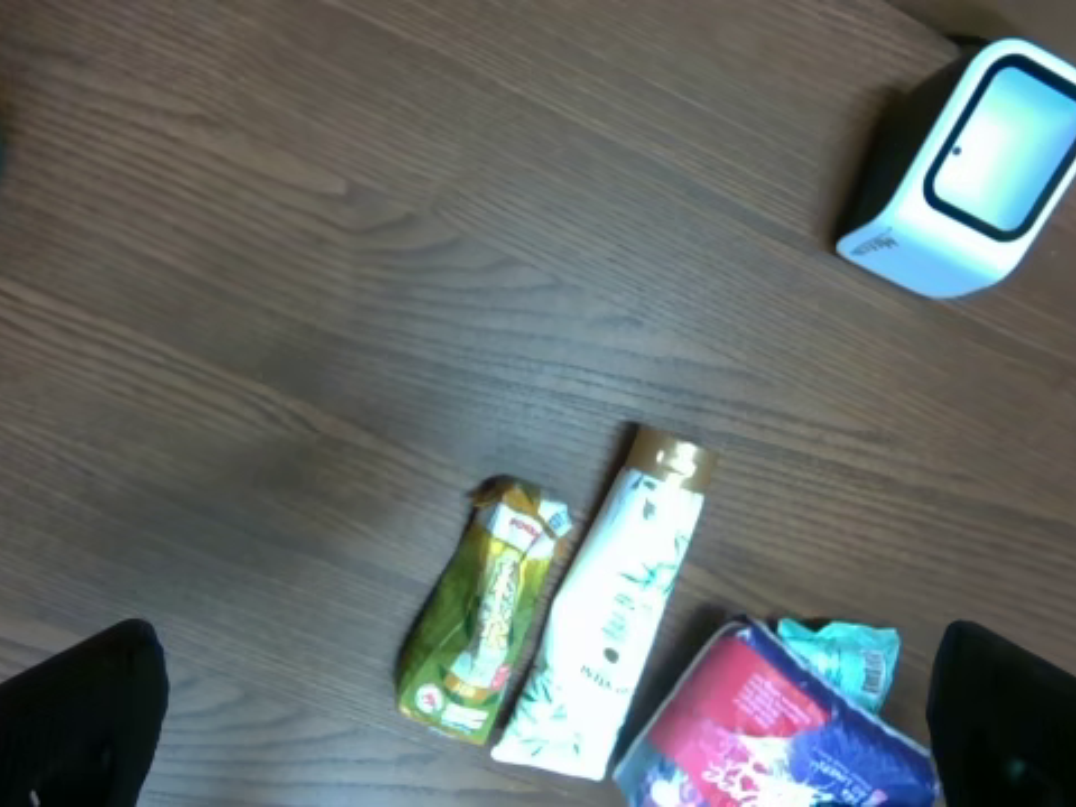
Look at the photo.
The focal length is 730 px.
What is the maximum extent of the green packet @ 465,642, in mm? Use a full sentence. In the real world, the longest dimension of the green packet @ 465,642 is about 136 millimeters.
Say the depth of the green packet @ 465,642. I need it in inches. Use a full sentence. The estimated depth of the green packet @ 465,642 from the camera is 15.1 inches.
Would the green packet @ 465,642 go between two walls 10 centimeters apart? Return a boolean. True
